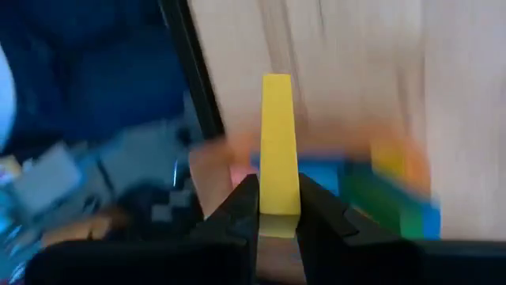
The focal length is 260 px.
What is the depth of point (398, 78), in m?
0.198
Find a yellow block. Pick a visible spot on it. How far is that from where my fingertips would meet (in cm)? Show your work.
Where the fingertips would meet: at (275, 187), depth ~ 10.9 cm
Yellow block: at (280, 193), depth ~ 8.7 cm
Ahead = object depth - fingertip depth = 8.7 - 10.9 = -2.2 cm
Right of the fingertips ~ -0.1 cm
Down from the fingertips ~ -0.1 cm
Distance = sqrt(ahead**2 + right**2 + down**2) = sqrt((-2.2)**2 + (-0.1)**2 + (-0.1)**2) = 2.2 cm
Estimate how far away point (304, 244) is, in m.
0.089
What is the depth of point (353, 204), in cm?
19.3
